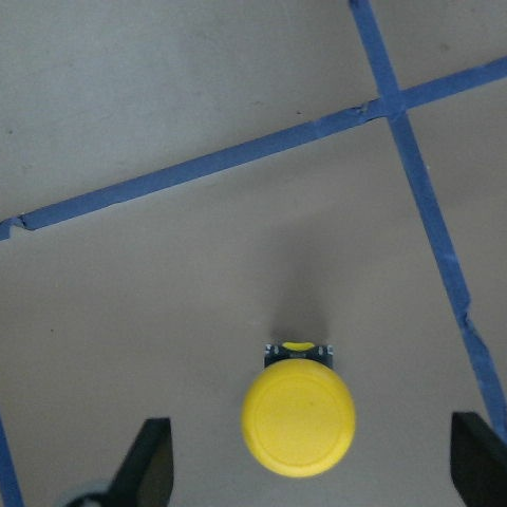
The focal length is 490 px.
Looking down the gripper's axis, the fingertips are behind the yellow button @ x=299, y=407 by 0.016 meters.
